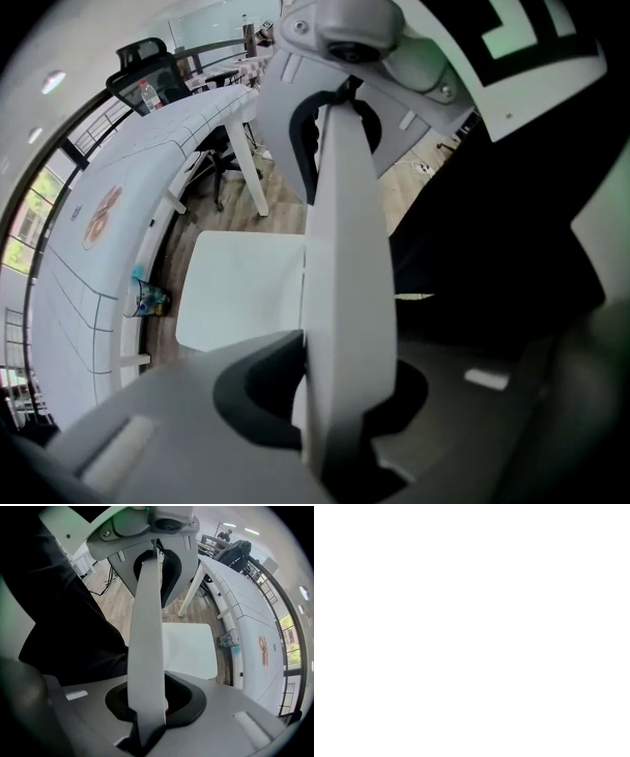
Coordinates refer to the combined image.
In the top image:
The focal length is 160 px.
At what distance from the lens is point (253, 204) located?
102.5 centimetres

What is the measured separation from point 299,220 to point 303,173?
0.901 metres

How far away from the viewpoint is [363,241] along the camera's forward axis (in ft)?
0.211

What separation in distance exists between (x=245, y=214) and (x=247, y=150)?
48.9cm

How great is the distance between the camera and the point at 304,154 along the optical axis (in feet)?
0.314

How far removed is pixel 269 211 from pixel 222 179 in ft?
1.877

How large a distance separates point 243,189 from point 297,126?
1185mm

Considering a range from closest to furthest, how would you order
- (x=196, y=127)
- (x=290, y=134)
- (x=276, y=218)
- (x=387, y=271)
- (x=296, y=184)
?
(x=387, y=271) < (x=290, y=134) < (x=296, y=184) < (x=196, y=127) < (x=276, y=218)

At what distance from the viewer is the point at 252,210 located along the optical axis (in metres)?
1.008

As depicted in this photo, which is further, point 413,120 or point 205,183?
point 205,183

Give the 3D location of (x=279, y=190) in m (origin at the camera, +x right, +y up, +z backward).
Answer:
(-0.250, 0.440, -1.076)

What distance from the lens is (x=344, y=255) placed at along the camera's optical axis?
6.4 centimetres

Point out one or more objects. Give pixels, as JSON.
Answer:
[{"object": "seat", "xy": [237, 289]}]

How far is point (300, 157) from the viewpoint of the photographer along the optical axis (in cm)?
9.7

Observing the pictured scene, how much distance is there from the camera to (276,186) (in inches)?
43.07

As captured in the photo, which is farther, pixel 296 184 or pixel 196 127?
pixel 196 127

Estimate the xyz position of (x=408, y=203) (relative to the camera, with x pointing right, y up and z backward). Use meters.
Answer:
(0.747, 0.386, -1.116)

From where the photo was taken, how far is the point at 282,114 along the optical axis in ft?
0.234
